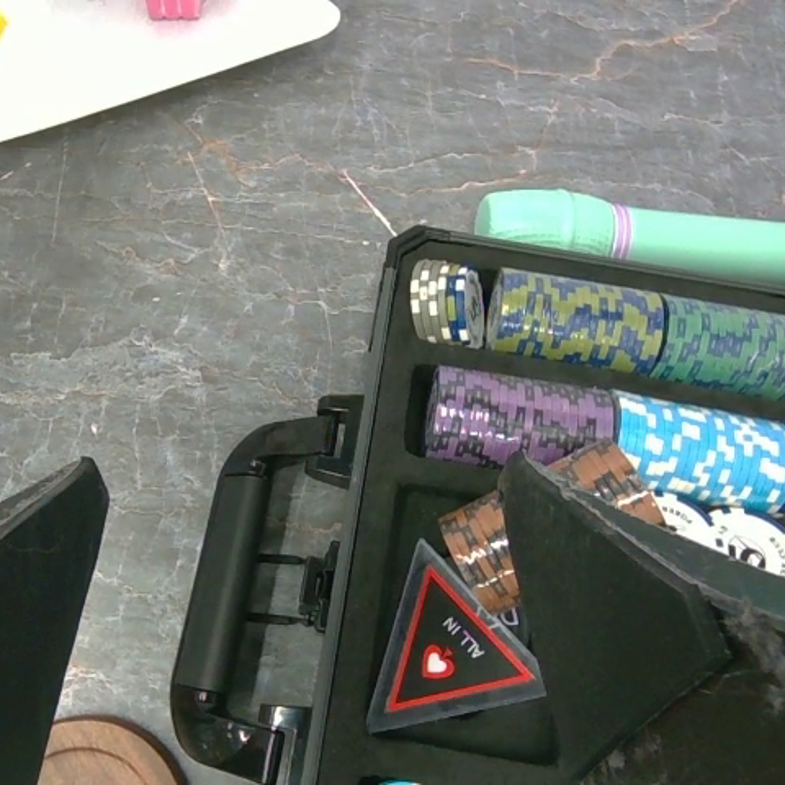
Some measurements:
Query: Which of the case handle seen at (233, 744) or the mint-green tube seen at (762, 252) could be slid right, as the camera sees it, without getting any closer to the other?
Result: the mint-green tube
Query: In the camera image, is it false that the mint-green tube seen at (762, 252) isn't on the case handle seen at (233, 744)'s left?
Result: no
